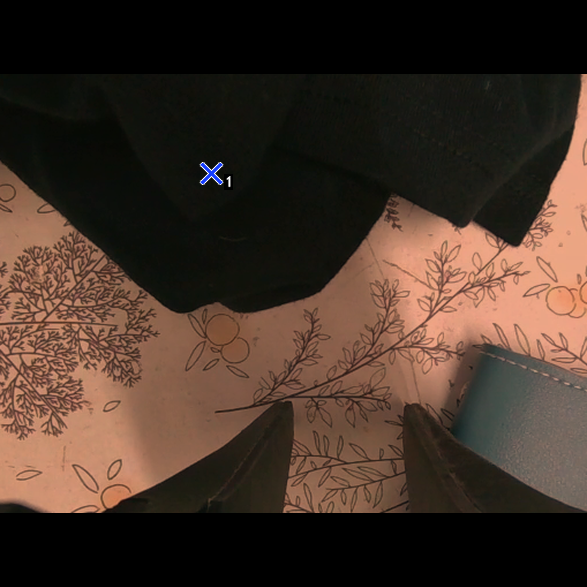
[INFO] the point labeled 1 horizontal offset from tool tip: left by 0.8 in
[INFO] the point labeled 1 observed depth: 3.1 in
